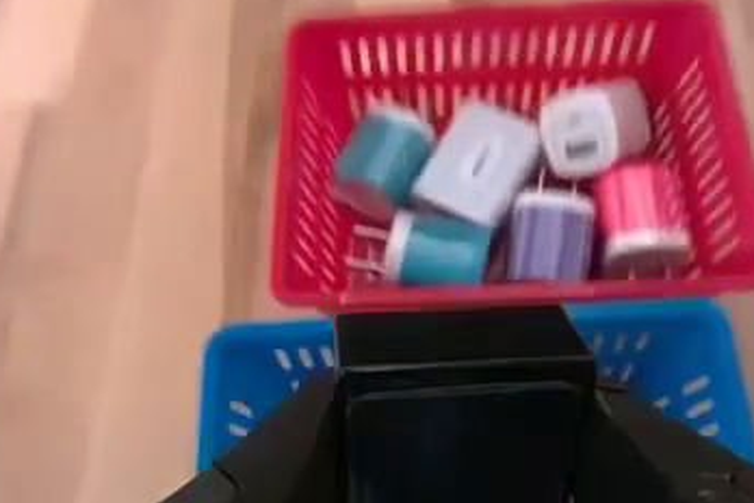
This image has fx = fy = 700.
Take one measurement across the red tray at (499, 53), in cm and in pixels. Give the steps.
Actual size: about 15.0 cm
Opposite edges: (279, 166), (748, 143)
Apparent size = sqrt((748 - 279)^2 + (166 - 143)^2) = 470 px
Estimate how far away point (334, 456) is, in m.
0.09
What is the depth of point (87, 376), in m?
0.27
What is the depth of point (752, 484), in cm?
6.9
